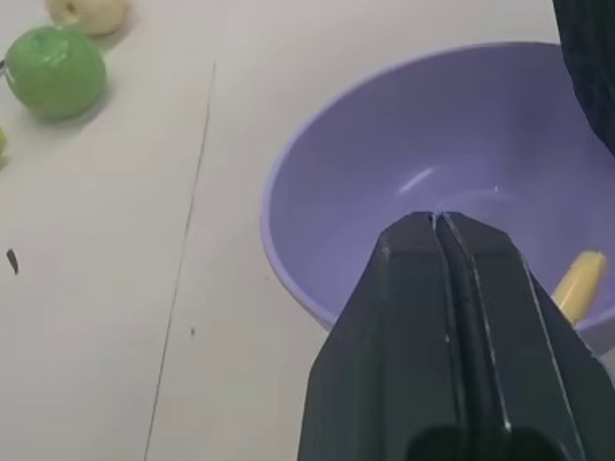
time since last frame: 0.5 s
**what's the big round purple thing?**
a bowl

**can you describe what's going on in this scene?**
a dark gripper is reaching in over a purple bowl that sits on a white surface, and there's a yellowish object inside the bowl. a shiny green fruit and a pale round item sit off in the upper left. the surface has a long thin line running across it and a few small dark marks.

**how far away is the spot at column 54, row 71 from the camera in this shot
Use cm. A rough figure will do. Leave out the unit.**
49

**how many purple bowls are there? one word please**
one

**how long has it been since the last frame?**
0.5 s

